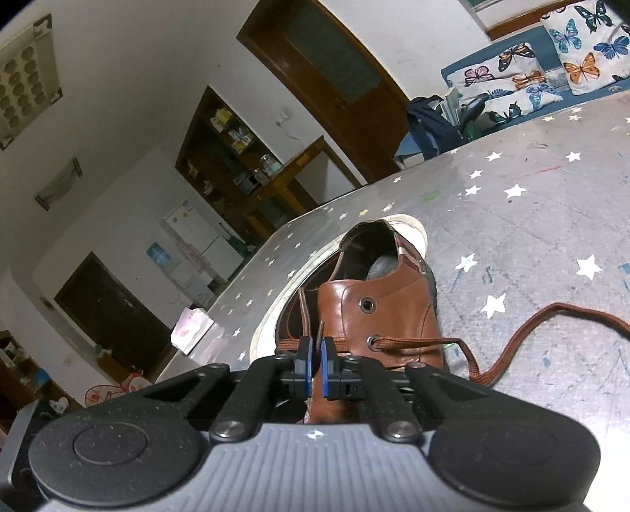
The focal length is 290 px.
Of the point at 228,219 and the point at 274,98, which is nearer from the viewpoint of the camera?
the point at 274,98

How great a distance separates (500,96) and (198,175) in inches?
180.45

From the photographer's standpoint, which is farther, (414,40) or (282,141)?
(282,141)

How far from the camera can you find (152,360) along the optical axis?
407.7cm

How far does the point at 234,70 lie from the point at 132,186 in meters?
2.909

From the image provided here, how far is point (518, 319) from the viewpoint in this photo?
0.178 meters

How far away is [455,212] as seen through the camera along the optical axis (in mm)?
341

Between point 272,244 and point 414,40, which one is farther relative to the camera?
point 414,40

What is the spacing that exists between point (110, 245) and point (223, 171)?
2.258 m

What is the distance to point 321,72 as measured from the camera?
222.7 cm

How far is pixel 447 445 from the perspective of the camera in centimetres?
4.6

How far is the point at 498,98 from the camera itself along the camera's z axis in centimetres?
110.3

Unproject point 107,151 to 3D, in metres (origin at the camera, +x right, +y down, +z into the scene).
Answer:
(-2.799, -1.641, 2.970)

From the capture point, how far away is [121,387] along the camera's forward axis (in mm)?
2812

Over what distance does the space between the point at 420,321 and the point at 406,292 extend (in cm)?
2.5

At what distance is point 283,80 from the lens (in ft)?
7.286

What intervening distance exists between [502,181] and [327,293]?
0.287 metres

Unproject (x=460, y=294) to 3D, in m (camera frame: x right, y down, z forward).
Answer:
(0.133, 0.019, 0.243)

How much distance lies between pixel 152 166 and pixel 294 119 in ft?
10.459

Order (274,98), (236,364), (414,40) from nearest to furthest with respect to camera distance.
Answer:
(236,364), (414,40), (274,98)

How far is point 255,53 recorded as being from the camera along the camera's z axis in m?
2.093

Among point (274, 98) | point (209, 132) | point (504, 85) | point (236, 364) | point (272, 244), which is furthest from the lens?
point (209, 132)

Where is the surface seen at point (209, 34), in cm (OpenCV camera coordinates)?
(-106.0, -242.0, 207.9)
